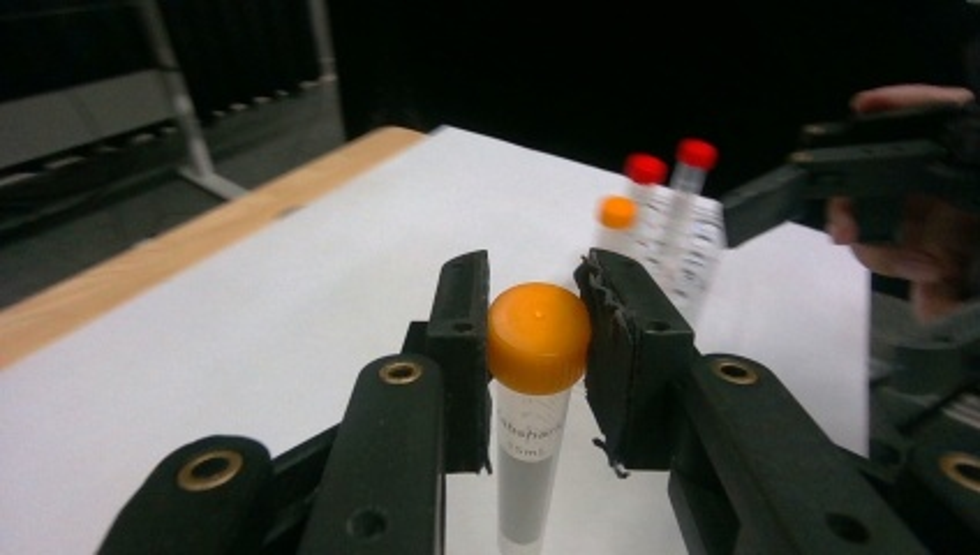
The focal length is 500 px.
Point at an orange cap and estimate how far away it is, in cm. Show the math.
Location: (539, 329)
Endpoints: (538, 283), (538, 394)
Size in the image = 394 - 283 = 111 px
Real size: about 2.2 cm
Distance from the camera = focal length * real size / size in the image = 500 * 2.2 / 111 = 9.9 cm
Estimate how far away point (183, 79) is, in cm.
198.3
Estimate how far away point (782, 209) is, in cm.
22.9
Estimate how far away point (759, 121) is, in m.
0.893
